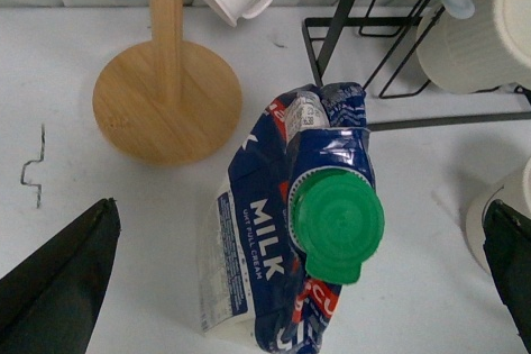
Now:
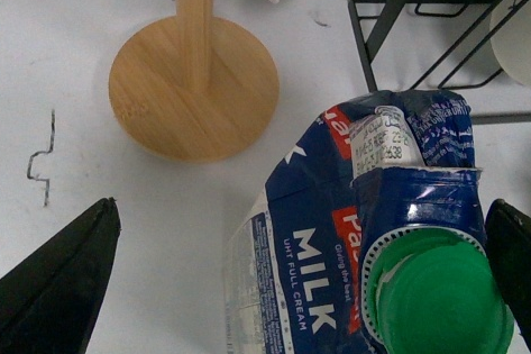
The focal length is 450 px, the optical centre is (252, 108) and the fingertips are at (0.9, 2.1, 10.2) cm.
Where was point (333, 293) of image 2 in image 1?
[281, 247]
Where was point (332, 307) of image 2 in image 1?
[281, 258]
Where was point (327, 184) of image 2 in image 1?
[274, 163]
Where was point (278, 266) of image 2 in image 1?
[239, 232]
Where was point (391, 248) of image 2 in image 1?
[305, 182]
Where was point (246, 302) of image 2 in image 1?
[215, 269]
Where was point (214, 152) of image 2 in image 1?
[187, 156]
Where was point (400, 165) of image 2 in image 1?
[311, 128]
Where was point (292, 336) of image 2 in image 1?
[251, 284]
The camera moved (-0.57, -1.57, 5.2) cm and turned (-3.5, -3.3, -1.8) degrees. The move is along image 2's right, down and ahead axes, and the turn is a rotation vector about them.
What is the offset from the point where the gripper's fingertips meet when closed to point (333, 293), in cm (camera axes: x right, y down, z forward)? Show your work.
Match in image 1: (281, 247)
Lens distortion: small
Without the rotation = (281, 247) rotated by (3.5, 3.3, 1.8) degrees = (303, 219)
Shift in y = 219 - 293 = -74 px
Pixels from centre = 219 - 108 = 111 px
Depth = (focal length * move down - pixels from centre * move ahead) / shift = (450 * (-1.57) - 111 * 5.2) / (-74) = (-706.5 - 577.2) / (-74) = -1283.7 / (-74) = 17.3 cm
Right of the camera = (x - centre x) * depth / focal length = (333 - 252) * 17.3 / 450 = 3.1 cm
Down from the camera = (y - centre y) * depth / focal length = (293 - 108) * 17.3 / 450 = 7.1 cm
Offset = (right, down, depth) - fingertips = (3.1, 7.1, 17.3) - (0.9, 2.1, 10.2) = (2.2, 5.0, 7.1) cm
Would the fingertips close on that exact spot? no
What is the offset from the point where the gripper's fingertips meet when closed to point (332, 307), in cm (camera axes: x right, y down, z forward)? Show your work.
Match in image 1: (281, 258)
Lens distortion: small
Without the rotation = (281, 258) rotated by (3.5, 3.3, 1.8) degrees = (302, 230)
Shift in y = 230 - 307 = -77 px
Pixels from centre = 230 - 108 = 122 px
Depth = (focal length * move down - pixels from centre * move ahead) / shift = (450 * (-1.57) - 122 * 5.2) / (-77) = (-706.5 - 634.4) / (-77) = -1340.9 / (-77) = 17.4 cm
Right of the camera = (x - centre x) * depth / focal length = (332 - 252) * 17.4 / 450 = 3.1 cm
Down from the camera = (y - centre y) * depth / focal length = (307 - 108) * 17.4 / 450 = 7.7 cm
Offset = (right, down, depth) - fingertips = (3.1, 7.7, 17.4) - (0.9, 2.1, 10.2) = (2.2, 5.6, 7.2) cm
Would the fingertips close on that exact spot? no
